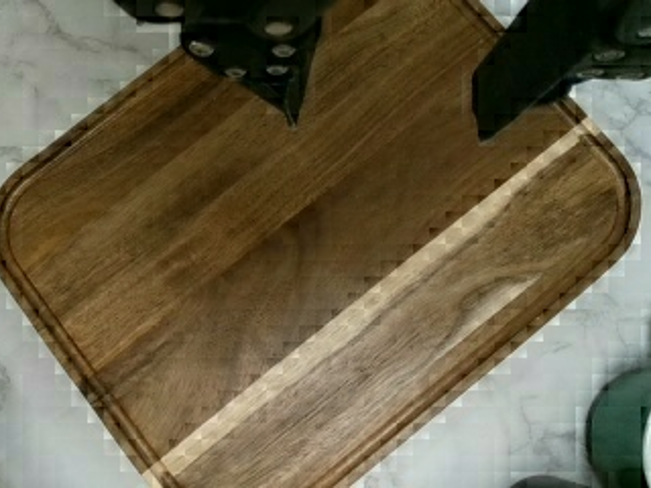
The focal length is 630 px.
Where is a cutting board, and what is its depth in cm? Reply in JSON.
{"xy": [277, 279], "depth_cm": 43.5}
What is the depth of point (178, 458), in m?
0.418
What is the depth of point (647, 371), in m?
0.408
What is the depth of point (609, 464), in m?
0.394
